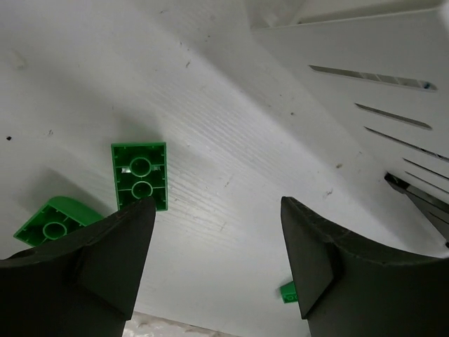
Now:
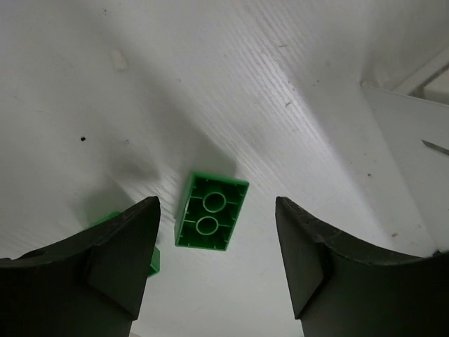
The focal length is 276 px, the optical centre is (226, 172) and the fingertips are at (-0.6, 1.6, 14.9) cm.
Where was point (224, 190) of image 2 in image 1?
[146, 154]
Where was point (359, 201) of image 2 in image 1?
[292, 141]
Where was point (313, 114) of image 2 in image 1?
[215, 67]
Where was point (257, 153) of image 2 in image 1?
[175, 116]
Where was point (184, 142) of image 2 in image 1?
[101, 119]
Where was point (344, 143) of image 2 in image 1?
[256, 89]
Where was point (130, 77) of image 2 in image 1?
[32, 71]
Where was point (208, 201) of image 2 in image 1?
[135, 167]
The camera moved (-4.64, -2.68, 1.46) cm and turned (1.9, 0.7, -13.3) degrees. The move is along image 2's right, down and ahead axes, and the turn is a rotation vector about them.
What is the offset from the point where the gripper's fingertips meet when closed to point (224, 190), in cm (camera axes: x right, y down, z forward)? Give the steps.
Match in image 1: (146, 154)
Lens distortion: small
With the camera's turn undone = (146, 154) rotated by (-1.9, -0.7, 13.3) degrees = (148, 145)
Disparity in x = 148 - 224 = -76 px
Pixels from centre = 148 - 226 = -78 px
Depth = (focal length * move right - pixels from centre * move ahead) / disparity = (276 * (-4.64) - (-78) * 1.46) / (-76) = (-1280.64 - (-113.88)) / (-76) = -1166.76 / (-76) = 15.4 cm
Right of the camera = (x - centre x) * depth / focal length = (224 - 226) * 15.4 / 276 = -0.1 cm
Down from the camera = (y - centre y) * depth / focal length = (190 - 172) * 15.4 / 276 = 1.0 cm
Offset = (right, down, depth) - fingertips = (-0.1, 1.0, 15.4) - (-0.6, 1.6, 14.9) = (0.5, -0.6, 0.5) cm
Is that point where the fingertips would close? maybe
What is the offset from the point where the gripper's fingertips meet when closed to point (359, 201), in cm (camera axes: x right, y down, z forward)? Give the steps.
Match in image 1: (292, 141)
Lens distortion: small
With the camera's turn undone = (292, 141) rotated by (-1.9, -0.7, 13.3) degrees = (293, 166)
Disparity in x = 293 - 359 = -66 px
Pixels from centre = 293 - 226 = 67 px
Depth = (focal length * move right - pixels from centre * move ahead) / disparity = (276 * (-4.64) - 67 * 1.46) / (-66) = (-1280.64 - 97.82) / (-66) = -1378.46 / (-66) = 20.9 cm
Right of the camera ≈ 10.2 cm
Down from the camera ≈ 2.3 cm
Offset = (right, down, depth) - fingertips = (10.2, 2.3, 20.9) - (-0.6, 1.6, 14.9) = (10.8, 0.7, 6.0) cm
Is that point where the fingertips would close? no
